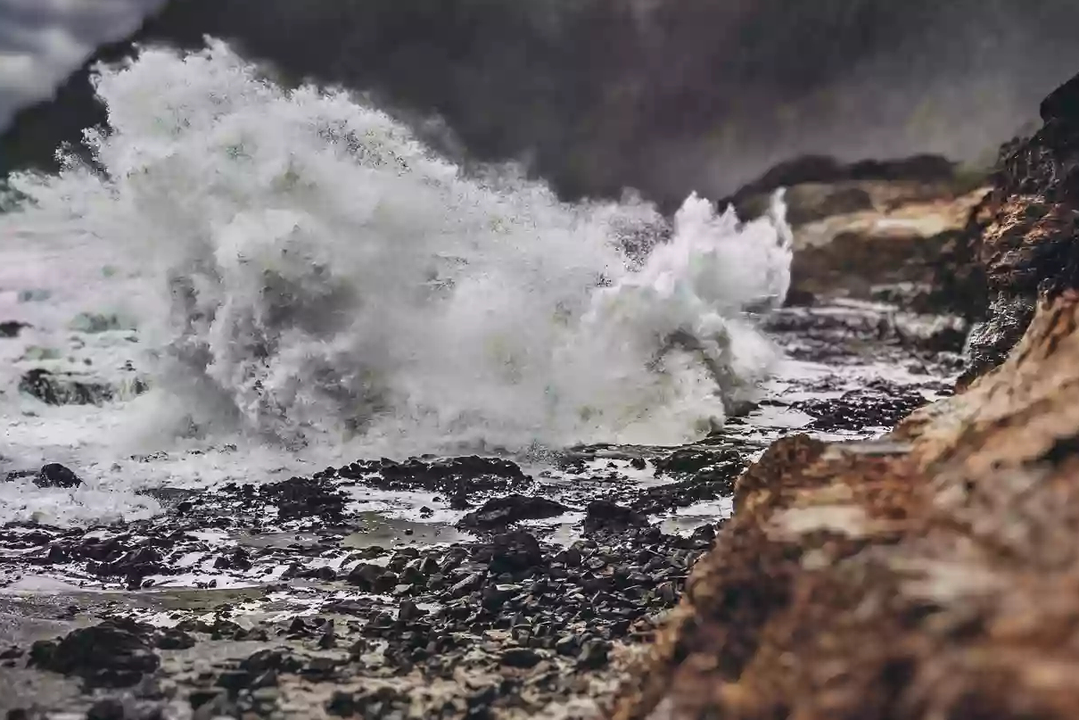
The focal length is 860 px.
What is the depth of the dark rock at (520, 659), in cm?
272.1
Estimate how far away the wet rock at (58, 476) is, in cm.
554.7
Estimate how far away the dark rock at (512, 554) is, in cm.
371.6
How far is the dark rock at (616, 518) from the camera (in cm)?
461.3
